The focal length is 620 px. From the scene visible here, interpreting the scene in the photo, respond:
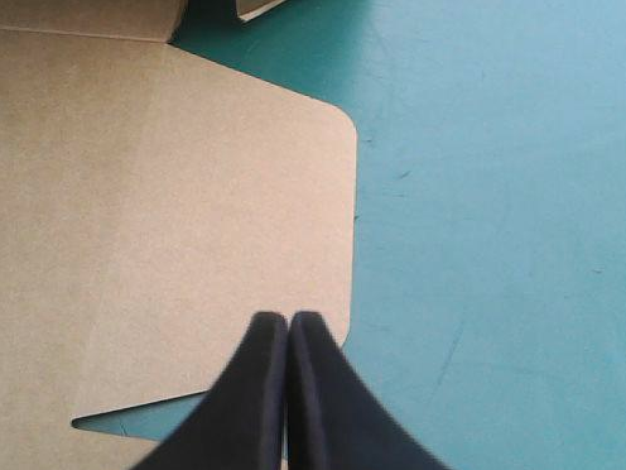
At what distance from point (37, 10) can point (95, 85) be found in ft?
0.186

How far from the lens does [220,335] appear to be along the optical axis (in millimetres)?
243

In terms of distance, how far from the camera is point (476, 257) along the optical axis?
0.267 metres

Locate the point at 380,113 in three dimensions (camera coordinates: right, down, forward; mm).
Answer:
(32, -58, 295)

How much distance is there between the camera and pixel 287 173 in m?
0.276

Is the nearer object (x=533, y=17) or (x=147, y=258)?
(x=147, y=258)

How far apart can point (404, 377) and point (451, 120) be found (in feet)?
0.404

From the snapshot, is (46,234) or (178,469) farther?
(46,234)

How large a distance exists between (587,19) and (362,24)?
0.388ft

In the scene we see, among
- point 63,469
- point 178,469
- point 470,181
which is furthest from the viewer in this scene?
point 470,181

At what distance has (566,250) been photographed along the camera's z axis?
272mm

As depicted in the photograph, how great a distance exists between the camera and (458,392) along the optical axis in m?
0.244

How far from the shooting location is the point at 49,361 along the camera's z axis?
0.768 feet

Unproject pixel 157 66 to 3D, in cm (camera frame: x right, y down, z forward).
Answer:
(-7.5, -8.1, 29.4)

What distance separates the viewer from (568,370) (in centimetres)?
25.1

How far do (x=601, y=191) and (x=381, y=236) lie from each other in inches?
4.04

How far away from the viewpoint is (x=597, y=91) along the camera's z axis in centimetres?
31.0

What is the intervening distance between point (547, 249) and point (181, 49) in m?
0.193

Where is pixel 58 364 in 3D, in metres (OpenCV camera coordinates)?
(-0.095, 0.048, 0.234)

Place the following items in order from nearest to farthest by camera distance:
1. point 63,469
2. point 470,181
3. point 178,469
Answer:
1. point 178,469
2. point 63,469
3. point 470,181

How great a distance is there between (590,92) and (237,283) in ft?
0.642

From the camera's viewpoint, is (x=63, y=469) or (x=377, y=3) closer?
(x=63, y=469)

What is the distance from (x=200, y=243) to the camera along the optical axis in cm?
25.8
